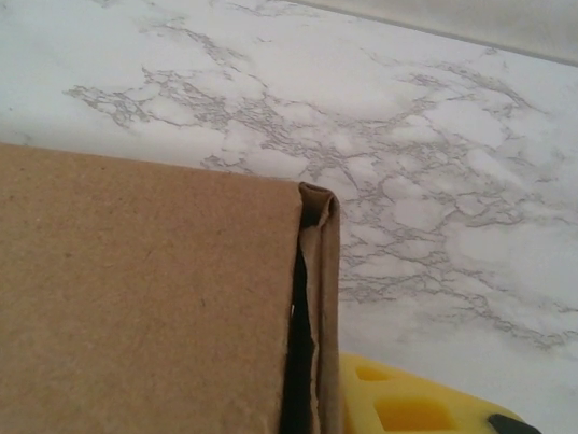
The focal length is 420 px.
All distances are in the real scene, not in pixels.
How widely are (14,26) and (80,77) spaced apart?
0.09 m

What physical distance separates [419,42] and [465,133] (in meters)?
0.11

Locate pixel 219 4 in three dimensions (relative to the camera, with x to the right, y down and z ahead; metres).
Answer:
(-0.061, -0.186, 0.367)

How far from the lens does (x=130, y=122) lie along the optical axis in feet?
0.94

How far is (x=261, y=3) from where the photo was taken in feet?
1.22

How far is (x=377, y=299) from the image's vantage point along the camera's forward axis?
0.23 m

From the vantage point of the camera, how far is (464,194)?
27.3cm

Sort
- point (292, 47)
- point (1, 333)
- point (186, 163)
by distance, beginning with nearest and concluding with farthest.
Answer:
point (1, 333) < point (186, 163) < point (292, 47)

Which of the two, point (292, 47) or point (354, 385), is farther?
point (292, 47)

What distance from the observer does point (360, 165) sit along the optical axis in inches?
11.02

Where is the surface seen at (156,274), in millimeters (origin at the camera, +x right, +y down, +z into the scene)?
(-23, 10, 74)

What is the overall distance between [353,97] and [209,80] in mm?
108

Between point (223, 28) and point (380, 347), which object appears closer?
point (380, 347)

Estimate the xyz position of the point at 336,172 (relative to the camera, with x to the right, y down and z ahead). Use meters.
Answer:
(0.031, -0.029, 0.275)

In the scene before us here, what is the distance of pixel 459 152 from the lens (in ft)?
0.96

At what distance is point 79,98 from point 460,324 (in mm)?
284

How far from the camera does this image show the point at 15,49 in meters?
0.32

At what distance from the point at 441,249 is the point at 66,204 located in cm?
21.5

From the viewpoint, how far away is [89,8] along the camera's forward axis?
1.151ft

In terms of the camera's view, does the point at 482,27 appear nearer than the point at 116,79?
No

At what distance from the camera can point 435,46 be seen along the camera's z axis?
1.176ft

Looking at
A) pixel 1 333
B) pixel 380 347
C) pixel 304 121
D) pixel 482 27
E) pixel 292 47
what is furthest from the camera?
pixel 482 27

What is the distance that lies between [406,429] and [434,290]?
0.17m
